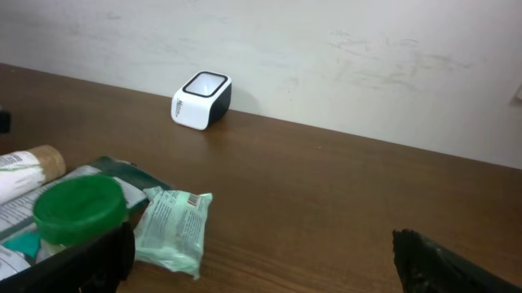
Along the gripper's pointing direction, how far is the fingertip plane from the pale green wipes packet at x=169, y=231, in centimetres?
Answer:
12.8 cm from the fingertips.
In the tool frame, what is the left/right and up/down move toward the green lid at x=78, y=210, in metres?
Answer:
The gripper should go 0.147 m left and 0.065 m down.
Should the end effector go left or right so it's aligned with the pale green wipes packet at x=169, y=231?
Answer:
left
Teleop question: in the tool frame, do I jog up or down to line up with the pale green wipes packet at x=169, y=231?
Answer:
It's down.
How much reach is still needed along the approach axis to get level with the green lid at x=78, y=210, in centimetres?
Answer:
About 9.9 cm along the axis.
